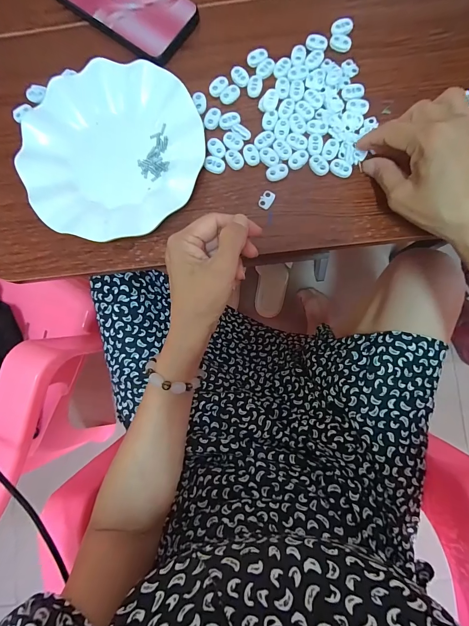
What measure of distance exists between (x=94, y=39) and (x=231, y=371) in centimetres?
47.3

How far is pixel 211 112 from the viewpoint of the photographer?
323 millimetres

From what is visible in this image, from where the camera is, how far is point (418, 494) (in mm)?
379

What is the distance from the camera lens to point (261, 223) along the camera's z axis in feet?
1.043

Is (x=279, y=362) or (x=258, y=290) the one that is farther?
(x=258, y=290)

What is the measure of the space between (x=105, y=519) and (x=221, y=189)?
0.347 metres

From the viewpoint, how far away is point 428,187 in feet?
0.807

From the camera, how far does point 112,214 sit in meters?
0.317

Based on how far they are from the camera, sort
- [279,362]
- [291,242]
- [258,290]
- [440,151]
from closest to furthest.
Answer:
[440,151] < [291,242] < [279,362] < [258,290]

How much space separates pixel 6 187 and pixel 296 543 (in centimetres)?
45.0

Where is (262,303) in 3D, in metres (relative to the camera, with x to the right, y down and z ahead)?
(0.076, -0.025, 0.815)

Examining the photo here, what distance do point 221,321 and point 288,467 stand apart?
27.4 centimetres

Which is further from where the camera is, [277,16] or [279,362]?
[279,362]

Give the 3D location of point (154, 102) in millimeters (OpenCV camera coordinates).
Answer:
(-84, -221, 321)

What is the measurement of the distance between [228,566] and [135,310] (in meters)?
0.316

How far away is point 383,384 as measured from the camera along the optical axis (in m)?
0.391

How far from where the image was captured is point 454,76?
320mm

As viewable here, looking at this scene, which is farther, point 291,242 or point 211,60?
point 211,60

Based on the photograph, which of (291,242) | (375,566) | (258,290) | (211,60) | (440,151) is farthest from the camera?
(258,290)

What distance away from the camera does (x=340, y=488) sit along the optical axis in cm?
33.8

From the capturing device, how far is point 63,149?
1.097 feet

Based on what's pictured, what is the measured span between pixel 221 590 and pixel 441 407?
848 millimetres

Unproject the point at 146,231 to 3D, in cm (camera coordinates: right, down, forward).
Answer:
(-8.6, -8.0, 29.8)
